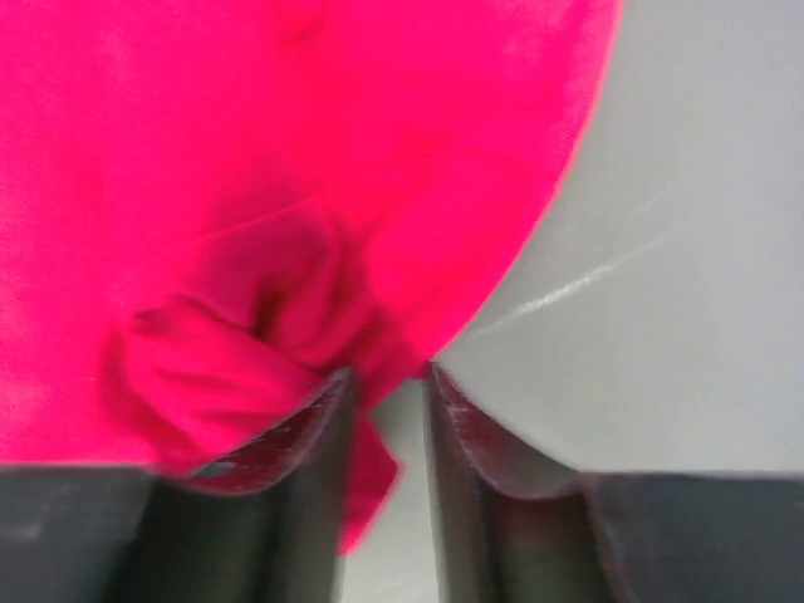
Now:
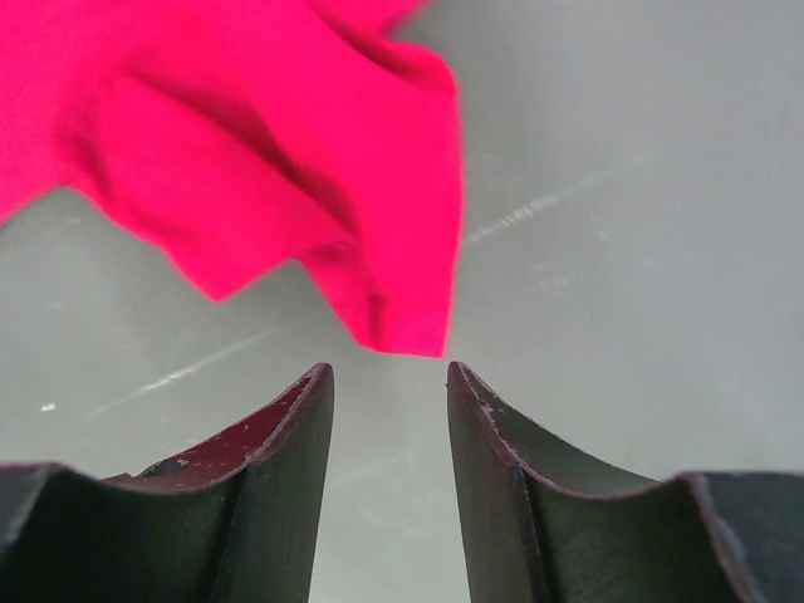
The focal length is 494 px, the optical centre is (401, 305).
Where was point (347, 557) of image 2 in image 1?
out of view
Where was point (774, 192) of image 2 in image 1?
out of view
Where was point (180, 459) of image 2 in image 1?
on the gripper
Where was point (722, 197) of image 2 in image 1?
out of view
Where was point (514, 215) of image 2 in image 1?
[639, 249]
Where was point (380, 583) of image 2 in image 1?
out of view
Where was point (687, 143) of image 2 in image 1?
out of view
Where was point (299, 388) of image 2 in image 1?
on the gripper
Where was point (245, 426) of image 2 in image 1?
on the gripper
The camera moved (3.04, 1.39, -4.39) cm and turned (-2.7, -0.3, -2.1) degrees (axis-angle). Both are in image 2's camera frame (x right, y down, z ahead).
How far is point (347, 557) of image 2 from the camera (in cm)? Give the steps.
Same point in image 1: out of view, so can't triangulate
Depth by eye ≈ 23.4 cm
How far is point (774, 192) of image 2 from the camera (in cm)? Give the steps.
Same point in image 1: out of view, so can't triangulate
Depth by eye ≈ 19.8 cm
